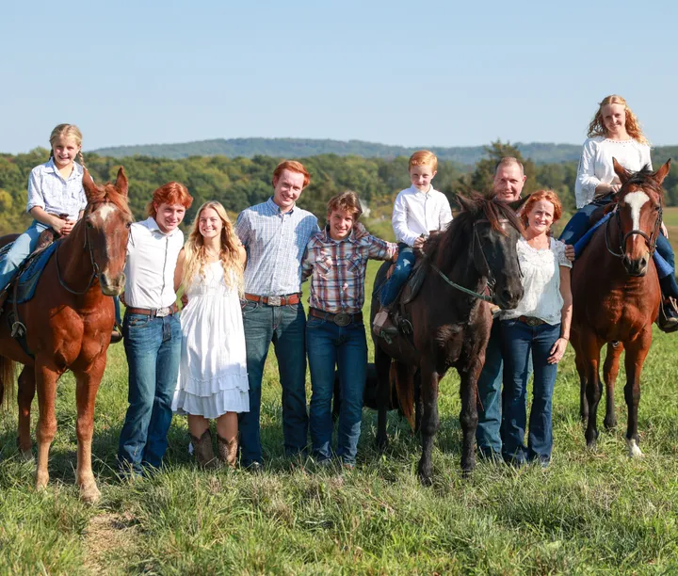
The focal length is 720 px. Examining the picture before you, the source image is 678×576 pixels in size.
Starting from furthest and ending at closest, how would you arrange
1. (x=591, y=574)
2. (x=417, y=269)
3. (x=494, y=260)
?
(x=417, y=269) > (x=494, y=260) > (x=591, y=574)

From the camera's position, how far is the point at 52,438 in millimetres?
5883

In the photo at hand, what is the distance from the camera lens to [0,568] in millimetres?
4117

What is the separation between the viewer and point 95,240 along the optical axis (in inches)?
207

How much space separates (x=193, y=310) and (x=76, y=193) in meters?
1.49

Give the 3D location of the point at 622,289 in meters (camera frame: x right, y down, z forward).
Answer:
(2.72, 0.01, 6.89)

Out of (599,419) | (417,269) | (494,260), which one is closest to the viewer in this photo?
(494,260)

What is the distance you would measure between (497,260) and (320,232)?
1.77 metres

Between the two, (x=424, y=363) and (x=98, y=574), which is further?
(x=424, y=363)

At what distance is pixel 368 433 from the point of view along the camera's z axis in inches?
299

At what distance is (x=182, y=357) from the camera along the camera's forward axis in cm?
627

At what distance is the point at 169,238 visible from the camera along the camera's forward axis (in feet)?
20.0

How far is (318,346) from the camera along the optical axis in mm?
6324

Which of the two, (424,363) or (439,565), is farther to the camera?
(424,363)

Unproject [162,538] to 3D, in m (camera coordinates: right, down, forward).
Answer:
(-1.12, 1.59, 4.56)

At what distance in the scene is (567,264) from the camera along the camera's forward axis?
20.7 ft

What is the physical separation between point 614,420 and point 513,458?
226 cm

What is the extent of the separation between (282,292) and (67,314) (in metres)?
1.77

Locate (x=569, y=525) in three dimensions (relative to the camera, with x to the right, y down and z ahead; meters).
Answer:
(1.54, 1.59, 4.82)

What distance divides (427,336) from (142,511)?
2.63m

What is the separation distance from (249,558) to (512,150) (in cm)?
5729

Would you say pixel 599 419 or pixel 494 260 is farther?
pixel 599 419

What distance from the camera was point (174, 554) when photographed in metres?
4.37
